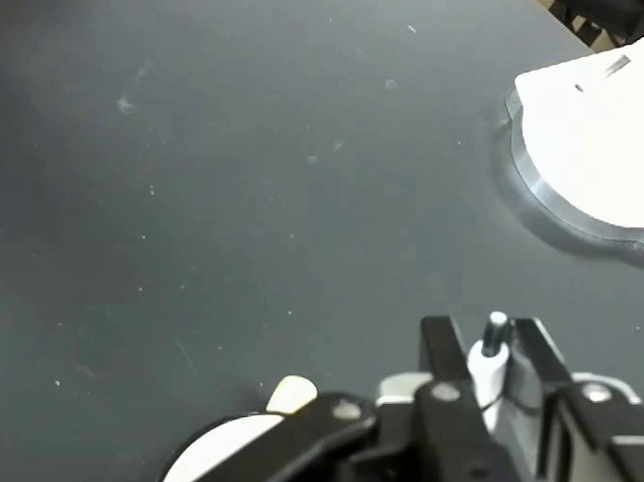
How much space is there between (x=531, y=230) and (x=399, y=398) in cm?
41.8

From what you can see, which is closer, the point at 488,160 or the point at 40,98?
the point at 40,98

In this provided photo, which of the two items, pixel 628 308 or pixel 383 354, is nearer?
pixel 383 354

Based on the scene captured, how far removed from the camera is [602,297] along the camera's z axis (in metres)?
0.508

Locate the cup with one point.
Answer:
(221, 443)

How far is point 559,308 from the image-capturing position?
49.0cm

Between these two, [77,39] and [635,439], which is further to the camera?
[77,39]

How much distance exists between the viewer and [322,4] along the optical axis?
1.965 ft

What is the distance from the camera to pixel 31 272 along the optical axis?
392mm

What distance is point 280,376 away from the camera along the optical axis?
400 mm

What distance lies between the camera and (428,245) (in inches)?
19.18

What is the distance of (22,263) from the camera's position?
39.4 cm

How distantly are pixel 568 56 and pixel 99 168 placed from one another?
45.0 cm

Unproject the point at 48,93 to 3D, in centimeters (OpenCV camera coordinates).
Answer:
(-17.4, -9.3, 46.4)

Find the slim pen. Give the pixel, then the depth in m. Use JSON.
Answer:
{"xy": [489, 368], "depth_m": 0.158}

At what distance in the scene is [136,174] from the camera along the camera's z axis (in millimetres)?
449

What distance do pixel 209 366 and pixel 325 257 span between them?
0.359ft

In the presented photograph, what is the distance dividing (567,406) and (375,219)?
14.43 inches

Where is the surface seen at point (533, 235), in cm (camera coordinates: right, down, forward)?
(16.0, -0.4, 52.2)
